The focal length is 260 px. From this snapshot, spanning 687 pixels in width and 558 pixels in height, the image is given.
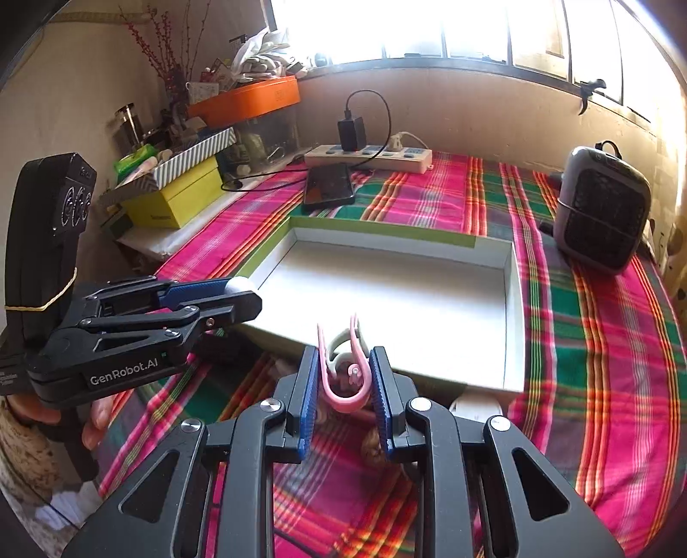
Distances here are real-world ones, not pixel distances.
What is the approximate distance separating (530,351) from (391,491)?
147 millimetres

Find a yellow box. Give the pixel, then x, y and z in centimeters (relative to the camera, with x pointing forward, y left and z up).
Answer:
(180, 197), at (40.5, 30.0, 16.9)

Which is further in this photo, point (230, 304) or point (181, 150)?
point (181, 150)

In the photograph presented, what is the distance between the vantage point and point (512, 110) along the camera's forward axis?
1.186 feet

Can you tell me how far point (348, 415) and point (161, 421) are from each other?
0.166 m

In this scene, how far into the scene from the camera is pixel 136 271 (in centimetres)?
81.6

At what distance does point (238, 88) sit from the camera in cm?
39.5

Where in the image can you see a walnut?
[374,446]

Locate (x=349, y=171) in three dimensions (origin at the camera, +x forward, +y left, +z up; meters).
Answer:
(0.432, -0.013, 0.204)

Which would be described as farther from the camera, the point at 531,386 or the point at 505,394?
the point at 531,386

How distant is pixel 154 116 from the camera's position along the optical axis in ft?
2.282

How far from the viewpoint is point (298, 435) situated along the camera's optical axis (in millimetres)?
70

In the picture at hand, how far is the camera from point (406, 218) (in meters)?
0.313

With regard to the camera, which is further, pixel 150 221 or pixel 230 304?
pixel 150 221

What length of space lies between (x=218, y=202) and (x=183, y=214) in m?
0.076

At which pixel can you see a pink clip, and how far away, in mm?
(343,401), 100 mm

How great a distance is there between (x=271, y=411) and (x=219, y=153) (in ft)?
2.183

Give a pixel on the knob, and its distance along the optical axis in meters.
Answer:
[238,284], 0.160 meters

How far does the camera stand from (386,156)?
426 mm

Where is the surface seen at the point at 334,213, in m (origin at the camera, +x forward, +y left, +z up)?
(0.347, 0.010, 0.101)

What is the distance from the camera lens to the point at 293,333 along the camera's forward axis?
0.219m
